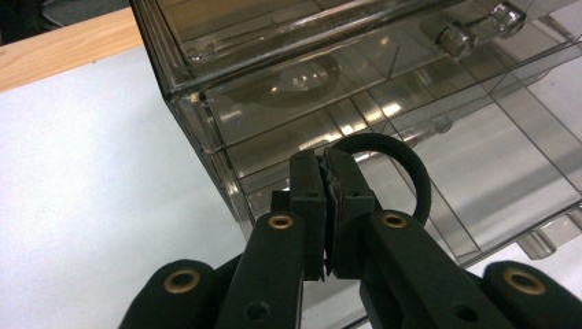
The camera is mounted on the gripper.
sensor-to-pixel <35, 162> distance (meters): 0.196
sensor-to-drawer knob at <456, 37> distance (meters): 0.111
sensor-to-pixel <55, 76> distance (meters): 0.233
